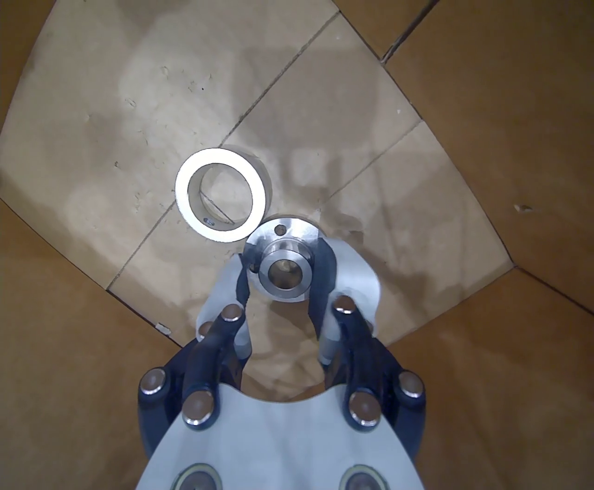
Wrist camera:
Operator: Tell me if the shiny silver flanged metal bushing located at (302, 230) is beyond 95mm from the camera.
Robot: yes
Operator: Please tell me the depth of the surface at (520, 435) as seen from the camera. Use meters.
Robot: 0.084m
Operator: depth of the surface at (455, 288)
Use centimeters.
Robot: 15.1cm
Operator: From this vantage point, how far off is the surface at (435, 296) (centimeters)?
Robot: 15.5cm
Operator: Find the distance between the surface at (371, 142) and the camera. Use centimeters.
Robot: 12.1cm
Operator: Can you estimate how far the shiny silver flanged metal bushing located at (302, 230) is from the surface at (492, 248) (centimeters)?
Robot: 12.0cm
